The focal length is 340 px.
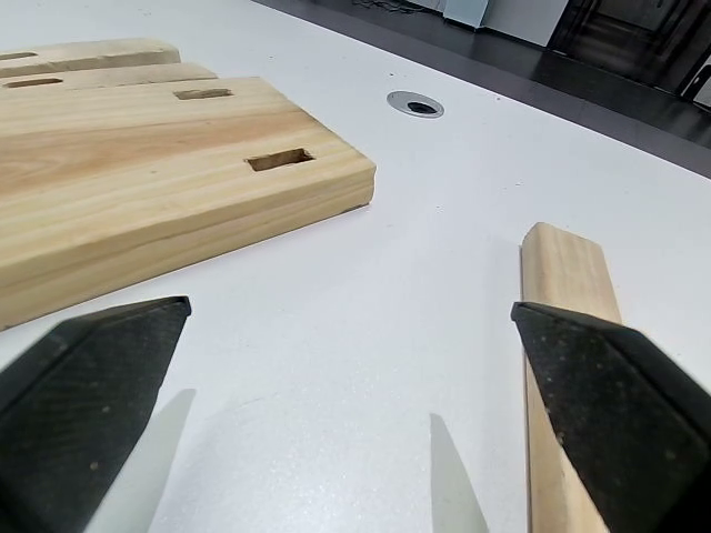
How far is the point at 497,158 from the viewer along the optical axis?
0.286 metres

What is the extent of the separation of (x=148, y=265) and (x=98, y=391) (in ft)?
0.305

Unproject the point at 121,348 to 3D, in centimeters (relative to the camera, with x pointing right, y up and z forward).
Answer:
(-4.7, -1.3, 6.9)

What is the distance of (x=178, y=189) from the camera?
151 mm

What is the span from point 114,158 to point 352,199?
11.8 cm

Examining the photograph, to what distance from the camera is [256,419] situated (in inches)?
4.50

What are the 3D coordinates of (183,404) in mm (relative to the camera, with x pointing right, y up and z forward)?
(-57, -40, 113)

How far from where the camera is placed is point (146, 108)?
0.193 meters

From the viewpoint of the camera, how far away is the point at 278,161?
0.187 metres

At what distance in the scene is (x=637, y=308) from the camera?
0.615 feet

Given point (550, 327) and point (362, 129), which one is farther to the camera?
point (362, 129)

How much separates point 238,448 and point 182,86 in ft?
0.742

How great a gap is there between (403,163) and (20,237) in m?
0.218

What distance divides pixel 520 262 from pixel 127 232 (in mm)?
196

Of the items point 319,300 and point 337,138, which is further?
point 337,138

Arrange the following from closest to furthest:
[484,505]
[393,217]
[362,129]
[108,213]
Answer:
[484,505], [108,213], [393,217], [362,129]

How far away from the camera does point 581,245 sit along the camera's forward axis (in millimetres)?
179

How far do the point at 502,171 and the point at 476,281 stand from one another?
139 mm

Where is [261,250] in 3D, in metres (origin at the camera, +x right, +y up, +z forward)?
(-0.046, 0.018, 0.168)

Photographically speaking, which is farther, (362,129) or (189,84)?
(362,129)

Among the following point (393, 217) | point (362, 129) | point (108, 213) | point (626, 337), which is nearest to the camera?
point (626, 337)

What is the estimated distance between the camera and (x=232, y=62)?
0.326 m

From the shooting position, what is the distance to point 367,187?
20.0 cm
